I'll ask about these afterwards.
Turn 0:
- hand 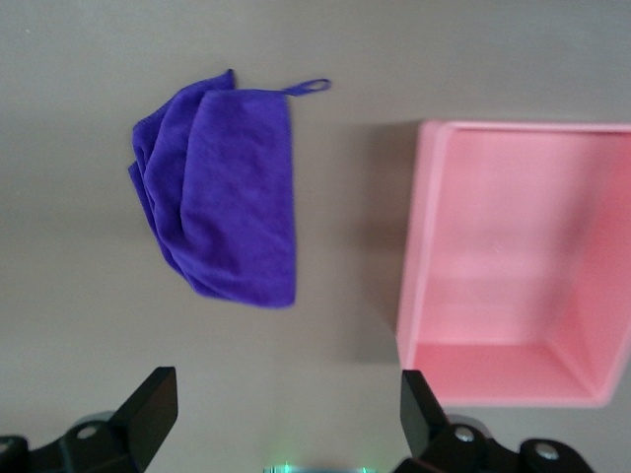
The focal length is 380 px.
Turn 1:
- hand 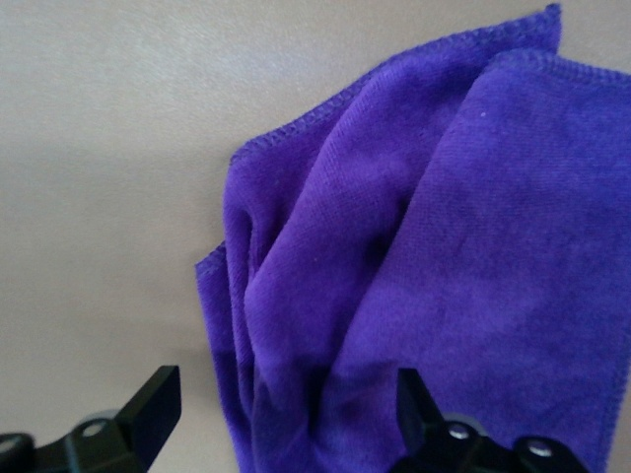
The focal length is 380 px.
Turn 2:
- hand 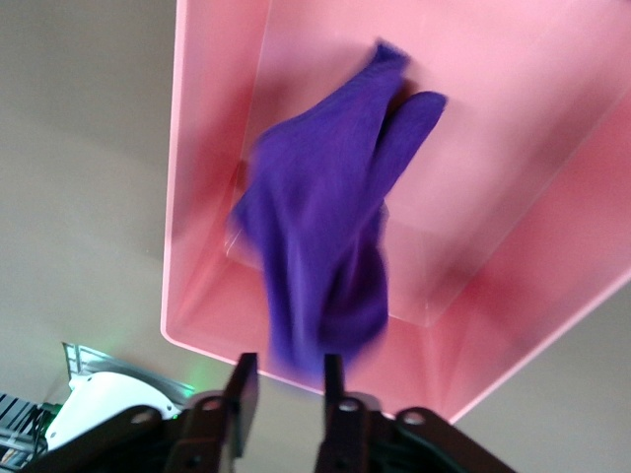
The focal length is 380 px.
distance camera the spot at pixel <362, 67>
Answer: 0.25 m
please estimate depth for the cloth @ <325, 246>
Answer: 0.20 m
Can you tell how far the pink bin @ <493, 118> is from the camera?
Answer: 0.25 m
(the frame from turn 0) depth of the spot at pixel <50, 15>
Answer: 0.37 m
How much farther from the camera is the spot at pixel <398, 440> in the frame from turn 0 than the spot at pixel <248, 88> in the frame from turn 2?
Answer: 0.36 m
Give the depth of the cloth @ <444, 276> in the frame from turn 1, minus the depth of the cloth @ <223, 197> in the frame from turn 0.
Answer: -0.30 m
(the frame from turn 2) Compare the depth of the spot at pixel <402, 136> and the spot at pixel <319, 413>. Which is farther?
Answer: the spot at pixel <319, 413>
